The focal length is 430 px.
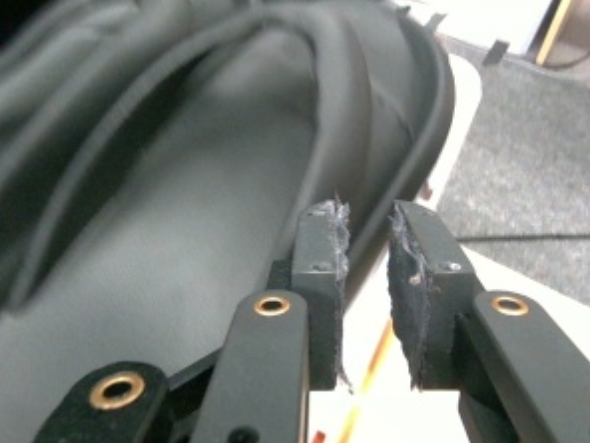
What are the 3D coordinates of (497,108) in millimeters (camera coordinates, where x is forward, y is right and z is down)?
(1259, 614, -342)

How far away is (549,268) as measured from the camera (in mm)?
987

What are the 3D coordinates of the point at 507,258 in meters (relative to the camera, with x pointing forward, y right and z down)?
(1.015, 0.517, 0.090)

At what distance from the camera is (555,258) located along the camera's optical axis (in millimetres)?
998

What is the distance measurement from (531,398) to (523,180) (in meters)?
1.225

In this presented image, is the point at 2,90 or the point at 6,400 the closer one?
the point at 6,400

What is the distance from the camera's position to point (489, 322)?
0.065 meters

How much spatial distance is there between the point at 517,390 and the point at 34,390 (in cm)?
16.3

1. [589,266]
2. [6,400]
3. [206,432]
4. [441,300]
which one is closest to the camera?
[206,432]

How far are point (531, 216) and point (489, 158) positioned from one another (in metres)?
0.205

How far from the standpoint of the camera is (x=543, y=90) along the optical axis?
127.4cm

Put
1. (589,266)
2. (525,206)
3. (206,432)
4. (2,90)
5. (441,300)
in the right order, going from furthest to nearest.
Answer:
(525,206) > (589,266) > (2,90) > (441,300) > (206,432)

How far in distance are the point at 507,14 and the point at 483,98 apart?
1.449ft

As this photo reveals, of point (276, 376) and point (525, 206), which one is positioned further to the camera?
point (525, 206)

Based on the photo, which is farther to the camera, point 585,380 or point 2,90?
point 2,90

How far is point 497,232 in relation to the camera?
1.053 meters

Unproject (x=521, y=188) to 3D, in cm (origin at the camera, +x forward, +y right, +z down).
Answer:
(110.7, 60.4, -8.8)

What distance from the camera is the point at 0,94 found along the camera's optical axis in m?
0.206

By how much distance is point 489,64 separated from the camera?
1359mm

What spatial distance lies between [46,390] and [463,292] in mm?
150

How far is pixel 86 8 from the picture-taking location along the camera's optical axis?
21.2 cm

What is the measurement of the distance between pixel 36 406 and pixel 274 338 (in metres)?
0.132

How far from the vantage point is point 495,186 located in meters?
1.120
